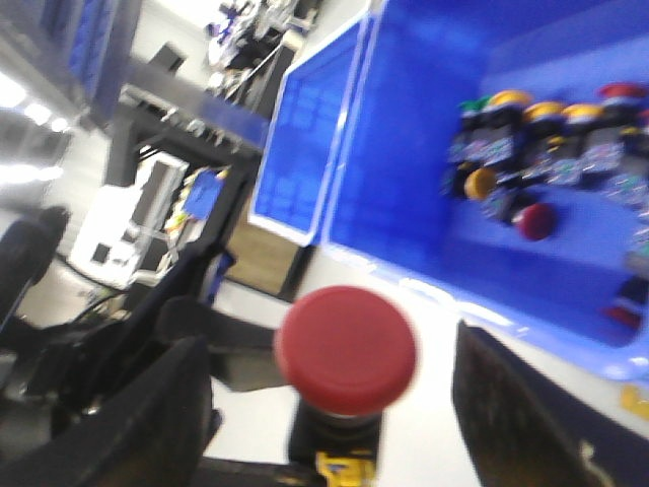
the red button at x=346, y=350 - width = 1.3 inches
the yellow button at x=481, y=183 depth value = 22.2 inches
range the red button at x=346, y=350 to the blue crate at x=440, y=53 = 23.5 inches
